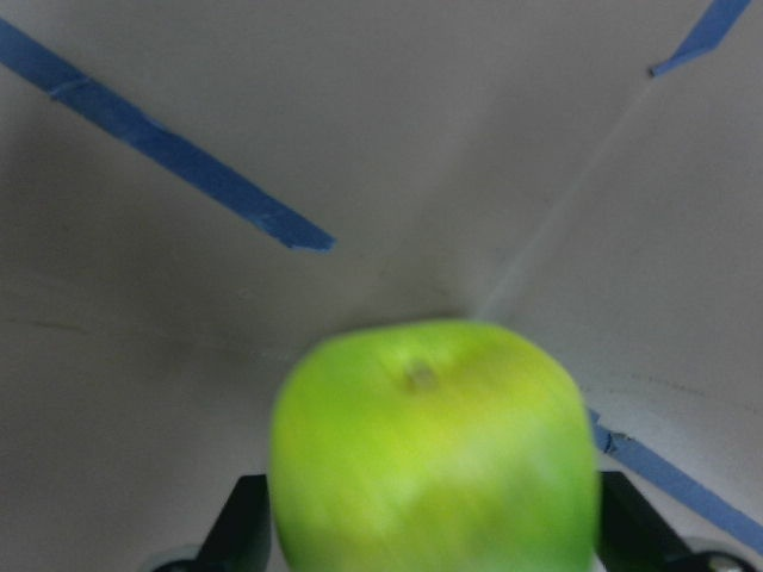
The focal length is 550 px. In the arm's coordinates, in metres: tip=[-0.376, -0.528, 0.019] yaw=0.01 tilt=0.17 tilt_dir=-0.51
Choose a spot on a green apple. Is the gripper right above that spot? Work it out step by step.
Green apple: at (434, 459)
Where the gripper would land: (427, 486)
Offset right in the image: about -0.001 m
Offset up in the image: about 0.016 m
Image right, in the arm's axes = (cos(yaw), sin(yaw)) = (cos(0.01), sin(0.01)) = (1.000, 0.010)
Image up, in the arm's axes = (-sin(yaw), cos(yaw)) = (-0.010, 1.000)
Move = offset right * image right + offset up * image up = -0.001 * (1.000, 0.010) + 0.016 * (-0.010, 1.000) = (-0.001, 0.016) m
New position = tip + move = (-0.376, -0.528) + (-0.001, 0.016) = (-0.377, -0.512) m
Distance to move = sqrt((-0.001)^2 + 0.016^2) = 0.016 m
Lined up (within 0.02 m)? 0.016 < 0.02, so yes
